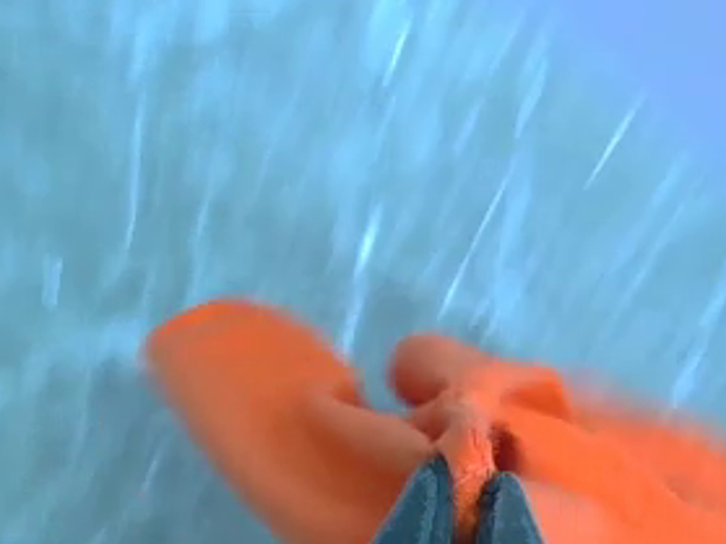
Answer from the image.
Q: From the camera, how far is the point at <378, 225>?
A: About 55.4 cm from the camera.
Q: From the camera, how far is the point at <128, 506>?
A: About 45.9 cm from the camera.
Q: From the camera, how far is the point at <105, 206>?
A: About 47.3 cm from the camera.
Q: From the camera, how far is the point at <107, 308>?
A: About 46.7 cm from the camera.
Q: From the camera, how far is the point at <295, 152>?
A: About 53.1 cm from the camera.
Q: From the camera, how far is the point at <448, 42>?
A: About 59.8 cm from the camera.
